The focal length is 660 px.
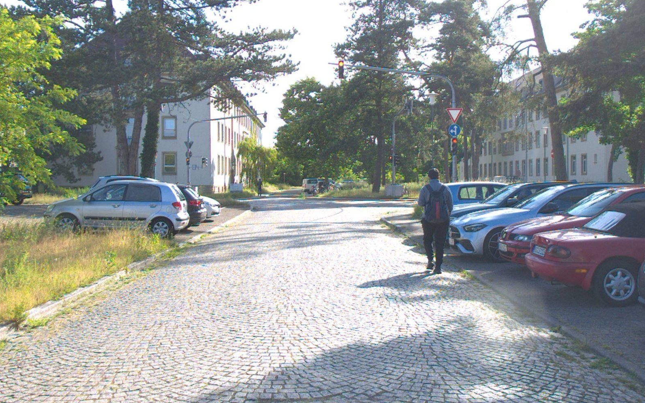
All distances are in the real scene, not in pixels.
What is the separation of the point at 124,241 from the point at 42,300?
590 cm

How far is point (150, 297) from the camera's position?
8.97 m

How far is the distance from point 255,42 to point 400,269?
29.6m

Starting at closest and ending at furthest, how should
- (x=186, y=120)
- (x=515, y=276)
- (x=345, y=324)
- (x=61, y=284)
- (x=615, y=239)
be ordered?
(x=345, y=324) → (x=615, y=239) → (x=61, y=284) → (x=515, y=276) → (x=186, y=120)

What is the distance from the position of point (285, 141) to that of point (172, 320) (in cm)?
6767

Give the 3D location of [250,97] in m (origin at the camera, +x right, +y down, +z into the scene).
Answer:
(-3.84, -5.32, 35.02)

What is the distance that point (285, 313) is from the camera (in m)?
7.54

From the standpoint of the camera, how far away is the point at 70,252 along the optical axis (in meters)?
13.4

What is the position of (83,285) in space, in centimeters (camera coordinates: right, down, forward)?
(-355, 119, 977)

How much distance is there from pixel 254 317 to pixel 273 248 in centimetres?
761

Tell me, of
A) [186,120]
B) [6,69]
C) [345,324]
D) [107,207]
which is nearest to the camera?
[345,324]

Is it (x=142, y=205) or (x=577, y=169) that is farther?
(x=577, y=169)

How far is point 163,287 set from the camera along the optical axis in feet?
32.3

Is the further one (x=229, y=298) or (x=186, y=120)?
(x=186, y=120)

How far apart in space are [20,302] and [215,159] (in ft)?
204

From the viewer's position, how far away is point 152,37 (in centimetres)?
3478

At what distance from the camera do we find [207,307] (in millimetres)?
8075

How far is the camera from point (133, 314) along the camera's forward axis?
7835 mm

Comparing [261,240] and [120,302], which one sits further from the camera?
[261,240]

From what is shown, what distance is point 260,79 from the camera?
34782 millimetres

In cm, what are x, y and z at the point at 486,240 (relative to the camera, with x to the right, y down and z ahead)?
(320, 73, 1288)

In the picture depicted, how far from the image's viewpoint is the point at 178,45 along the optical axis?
37908 mm

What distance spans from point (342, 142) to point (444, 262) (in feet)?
161
